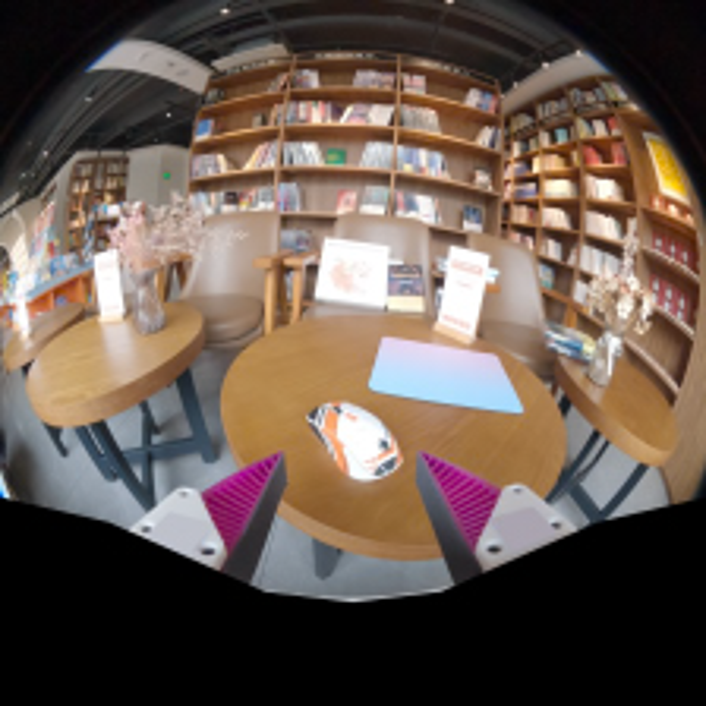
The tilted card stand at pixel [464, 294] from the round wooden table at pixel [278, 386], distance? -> 45.6 centimeters
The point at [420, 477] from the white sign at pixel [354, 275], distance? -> 105.0 centimeters
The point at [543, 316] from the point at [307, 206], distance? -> 191.8 centimeters
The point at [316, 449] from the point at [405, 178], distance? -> 210.9 centimeters
